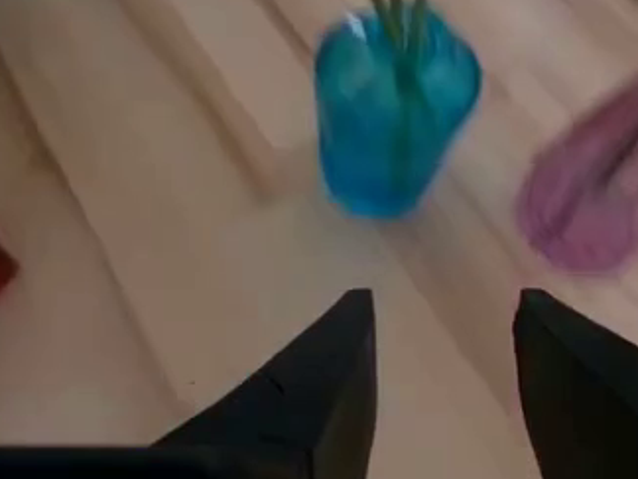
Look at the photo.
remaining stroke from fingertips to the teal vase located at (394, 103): 0.15m
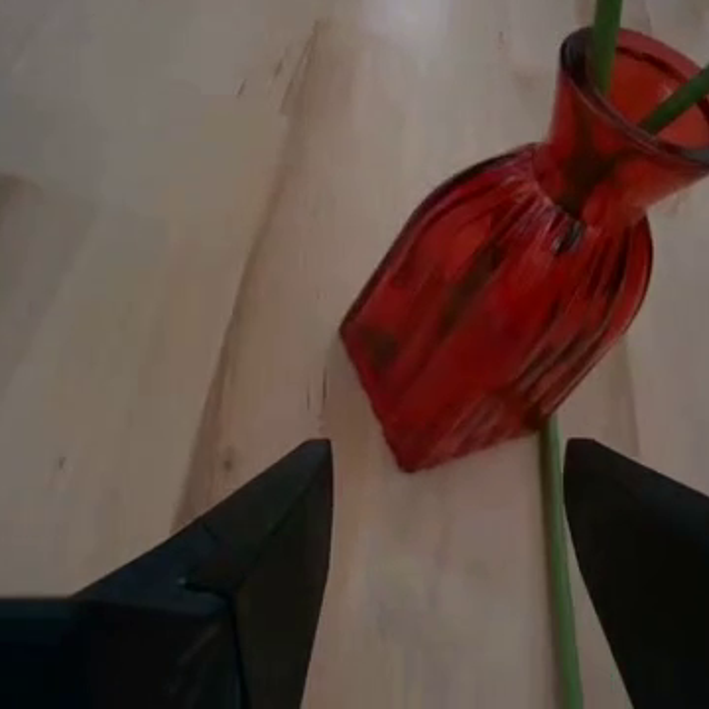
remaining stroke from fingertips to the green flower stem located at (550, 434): 0.08m
